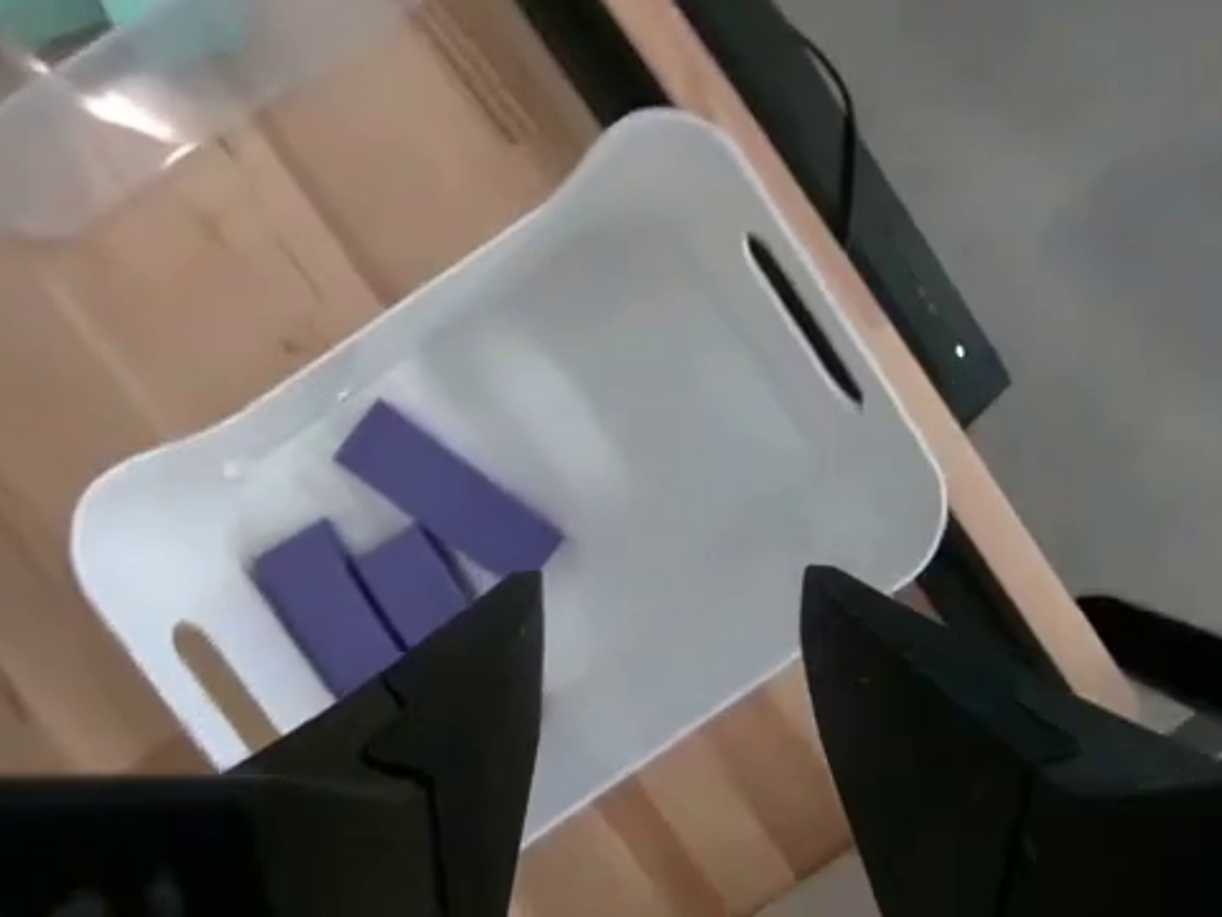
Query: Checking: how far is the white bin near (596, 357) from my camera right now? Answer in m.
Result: 0.280 meters
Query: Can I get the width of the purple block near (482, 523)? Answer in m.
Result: 0.024 meters
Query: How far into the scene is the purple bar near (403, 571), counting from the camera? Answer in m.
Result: 0.269 meters
